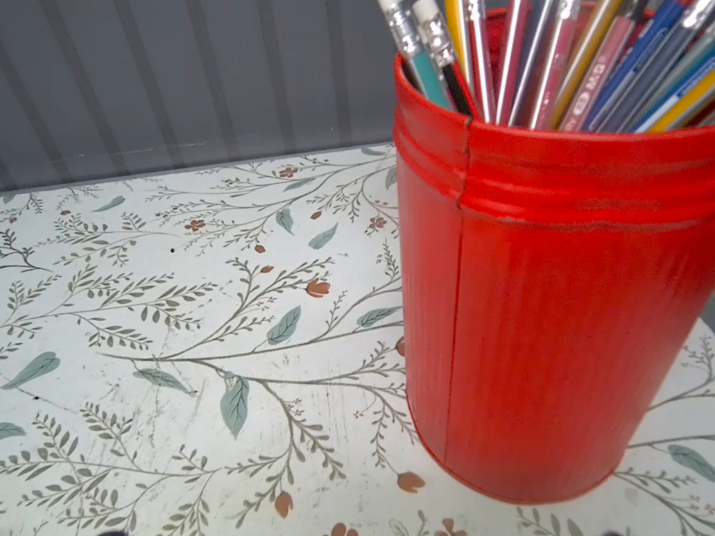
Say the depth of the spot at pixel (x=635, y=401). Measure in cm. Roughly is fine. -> About 16 centimeters.
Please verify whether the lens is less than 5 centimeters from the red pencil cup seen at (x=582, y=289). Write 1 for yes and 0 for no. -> 0
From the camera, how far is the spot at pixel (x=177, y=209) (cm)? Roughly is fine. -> Roughly 39 centimeters.
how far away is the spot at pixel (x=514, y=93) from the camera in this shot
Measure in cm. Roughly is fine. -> About 17 centimeters from the camera.
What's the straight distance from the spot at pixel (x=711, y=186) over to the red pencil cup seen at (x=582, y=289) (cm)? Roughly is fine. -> About 3 centimeters.
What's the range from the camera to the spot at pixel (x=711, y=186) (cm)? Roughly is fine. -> About 11 centimeters from the camera.
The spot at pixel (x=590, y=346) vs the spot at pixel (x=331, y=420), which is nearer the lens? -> The spot at pixel (x=590, y=346) is nearer the lens.
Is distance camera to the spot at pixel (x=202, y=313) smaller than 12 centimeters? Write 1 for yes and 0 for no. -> 0
